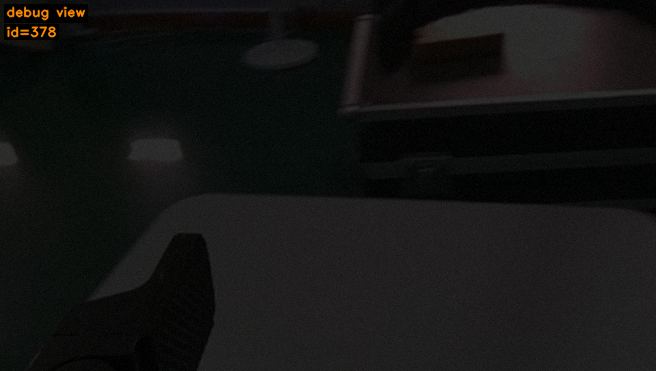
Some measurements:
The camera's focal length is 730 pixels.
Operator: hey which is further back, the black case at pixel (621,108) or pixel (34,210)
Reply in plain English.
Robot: Ranking the black case at pixel (621,108) and pixel (34,210) by depth, the farther comes out as pixel (34,210).
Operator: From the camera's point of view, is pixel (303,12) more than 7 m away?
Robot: No
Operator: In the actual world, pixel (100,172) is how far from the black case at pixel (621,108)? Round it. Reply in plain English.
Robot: Measured in 3D, the distance from pixel (100,172) to the black case at pixel (621,108) is 1.6 m.
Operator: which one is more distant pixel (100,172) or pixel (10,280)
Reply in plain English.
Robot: When pixel (100,172) and pixel (10,280) are compared by camera distance, the farther is pixel (100,172).
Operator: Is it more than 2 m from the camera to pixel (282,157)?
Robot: Yes
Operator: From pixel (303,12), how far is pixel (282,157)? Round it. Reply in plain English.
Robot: The distance of pixel (303,12) from pixel (282,157) is about 1.3 m.
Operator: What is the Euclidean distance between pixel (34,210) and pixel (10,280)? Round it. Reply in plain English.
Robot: The distance of pixel (34,210) from pixel (10,280) is about 0.3 m.
